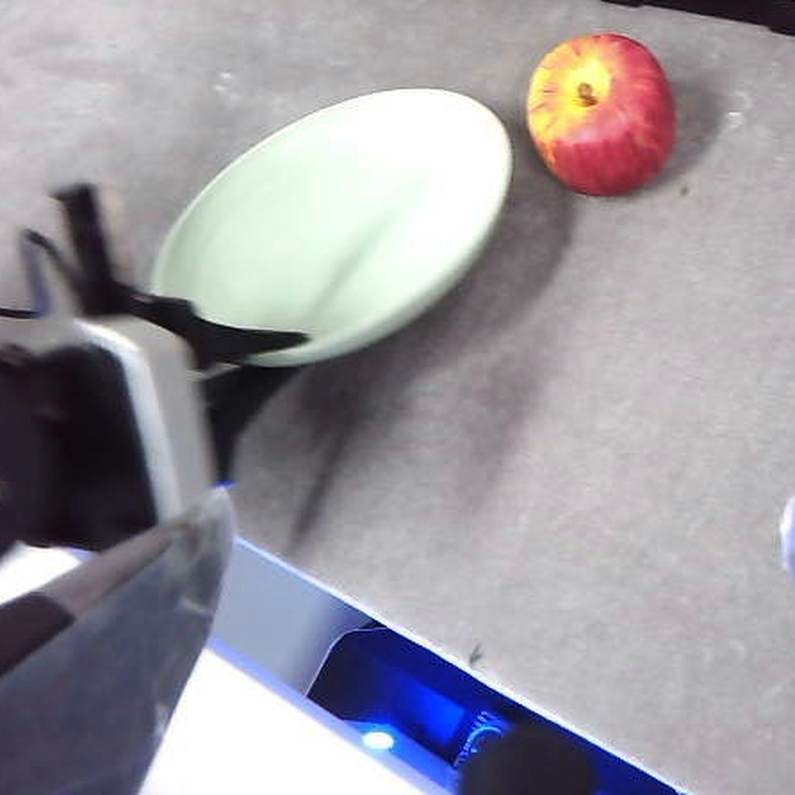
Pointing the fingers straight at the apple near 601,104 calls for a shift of 2 inches right and 2 inches up.
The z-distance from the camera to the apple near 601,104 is 15 inches.
